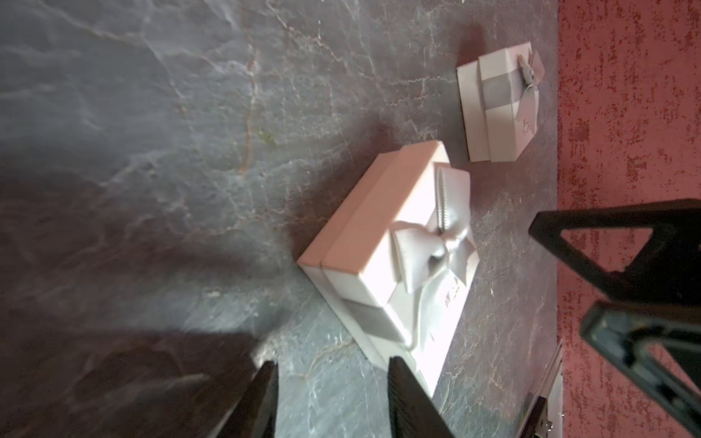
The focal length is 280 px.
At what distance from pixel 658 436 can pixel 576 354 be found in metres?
0.15

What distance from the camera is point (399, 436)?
0.293ft

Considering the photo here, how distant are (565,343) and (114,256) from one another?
78.2cm

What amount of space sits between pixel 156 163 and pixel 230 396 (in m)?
0.07

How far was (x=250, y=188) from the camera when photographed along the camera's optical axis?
96 millimetres

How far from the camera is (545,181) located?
0.48 metres

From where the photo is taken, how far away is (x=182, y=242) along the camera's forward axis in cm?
8.0

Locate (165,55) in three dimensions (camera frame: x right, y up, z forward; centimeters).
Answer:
(-5.3, 4.4, 7.6)

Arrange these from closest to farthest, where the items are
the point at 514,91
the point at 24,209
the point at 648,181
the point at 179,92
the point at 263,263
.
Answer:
the point at 24,209 < the point at 179,92 < the point at 263,263 < the point at 514,91 < the point at 648,181

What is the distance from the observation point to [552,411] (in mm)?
523

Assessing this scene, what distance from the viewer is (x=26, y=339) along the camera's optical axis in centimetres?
5.7

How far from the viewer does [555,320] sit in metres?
0.56

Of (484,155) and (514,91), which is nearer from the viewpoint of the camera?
(514,91)

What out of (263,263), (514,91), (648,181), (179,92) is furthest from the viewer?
(648,181)

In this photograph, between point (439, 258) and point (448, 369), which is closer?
point (439, 258)

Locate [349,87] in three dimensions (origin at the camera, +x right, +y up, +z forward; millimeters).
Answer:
(-1, 59, 133)

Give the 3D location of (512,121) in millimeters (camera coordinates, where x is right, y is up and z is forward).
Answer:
(118, 67, 212)

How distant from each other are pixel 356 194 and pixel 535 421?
1.509 feet

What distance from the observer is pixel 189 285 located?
0.08m

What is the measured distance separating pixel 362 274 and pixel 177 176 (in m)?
0.06

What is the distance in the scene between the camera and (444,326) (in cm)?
12.2

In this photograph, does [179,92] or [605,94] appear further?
[605,94]

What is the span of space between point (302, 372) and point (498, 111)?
21.2 centimetres
